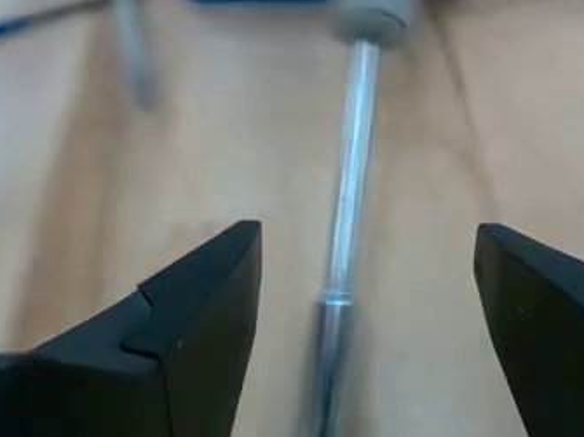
Question: What lateral and vertical jog brings the TCP onto the line toward the silver screwdriver shaft at pixel (339,268) in millimetres? Answer in JSON. Count right and up as positive.
Answer: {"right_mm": -5, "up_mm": -18}

Question: How far must the end effector move forward until its tips are level with the silver screwdriver shaft at pixel (339,268) in millimetres? Answer in JSON.
Answer: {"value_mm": 22}

